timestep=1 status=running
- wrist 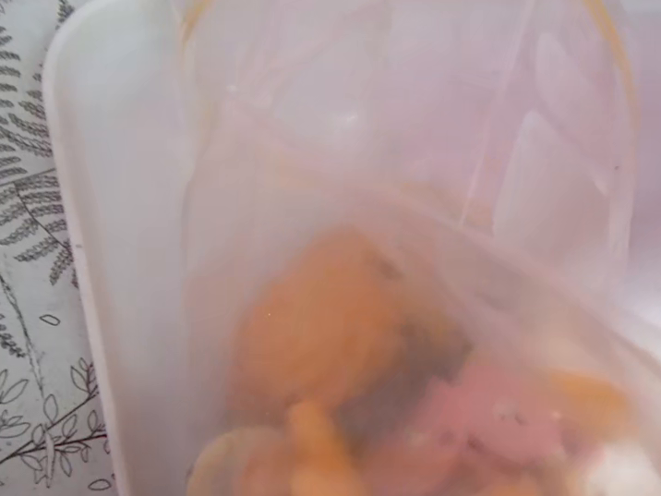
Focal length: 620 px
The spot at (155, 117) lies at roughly 8.6 inches from the camera.
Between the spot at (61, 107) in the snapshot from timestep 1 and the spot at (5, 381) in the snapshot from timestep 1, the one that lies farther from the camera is the spot at (61, 107) in the snapshot from timestep 1.
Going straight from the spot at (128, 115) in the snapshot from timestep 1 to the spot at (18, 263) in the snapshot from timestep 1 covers 2.1 inches.
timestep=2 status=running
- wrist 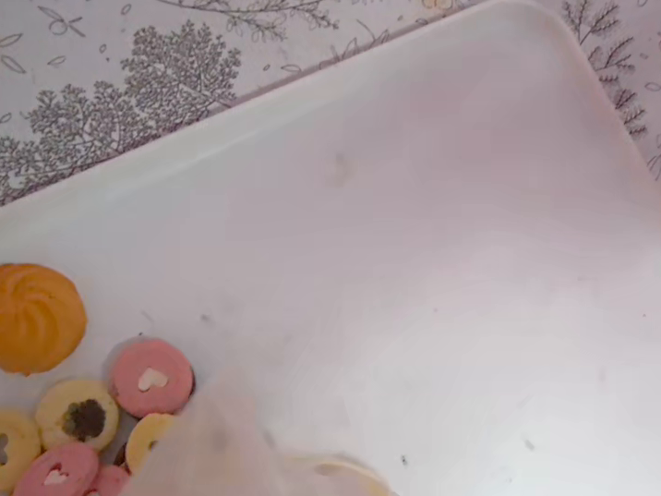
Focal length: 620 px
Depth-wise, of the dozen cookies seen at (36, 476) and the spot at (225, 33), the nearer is the dozen cookies seen at (36, 476).
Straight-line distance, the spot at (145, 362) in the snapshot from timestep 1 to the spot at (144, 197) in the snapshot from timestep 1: 1.9 inches.
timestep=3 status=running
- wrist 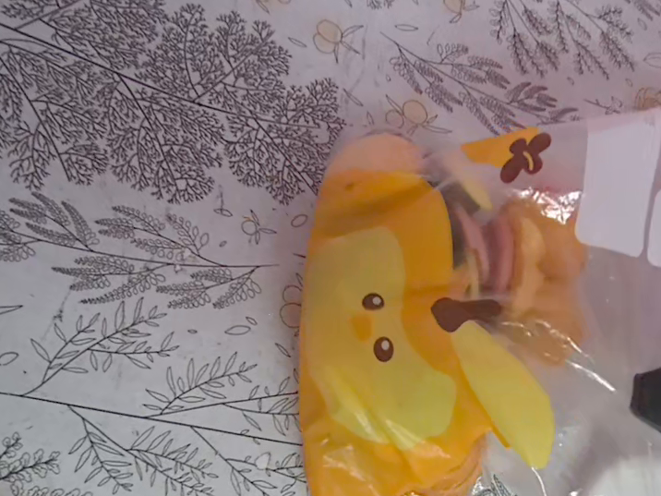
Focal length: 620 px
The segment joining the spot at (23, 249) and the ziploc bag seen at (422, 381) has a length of 5.8 inches.
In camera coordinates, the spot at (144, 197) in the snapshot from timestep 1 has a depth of 8.2 inches.
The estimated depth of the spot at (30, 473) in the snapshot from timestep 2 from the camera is 10.1 inches.
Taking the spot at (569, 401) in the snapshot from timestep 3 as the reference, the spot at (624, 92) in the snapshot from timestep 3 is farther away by 5.4 inches.
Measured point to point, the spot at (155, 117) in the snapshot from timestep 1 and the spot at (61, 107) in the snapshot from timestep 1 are 1.0 inches apart.
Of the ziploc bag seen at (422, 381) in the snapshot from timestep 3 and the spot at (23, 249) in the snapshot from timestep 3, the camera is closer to the ziploc bag seen at (422, 381) in the snapshot from timestep 3.
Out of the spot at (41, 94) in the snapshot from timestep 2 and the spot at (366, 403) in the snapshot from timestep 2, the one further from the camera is the spot at (41, 94) in the snapshot from timestep 2.
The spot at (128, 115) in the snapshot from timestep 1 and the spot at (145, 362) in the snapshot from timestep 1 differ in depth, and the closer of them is the spot at (145, 362) in the snapshot from timestep 1.
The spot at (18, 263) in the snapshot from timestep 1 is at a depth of 7.9 inches.
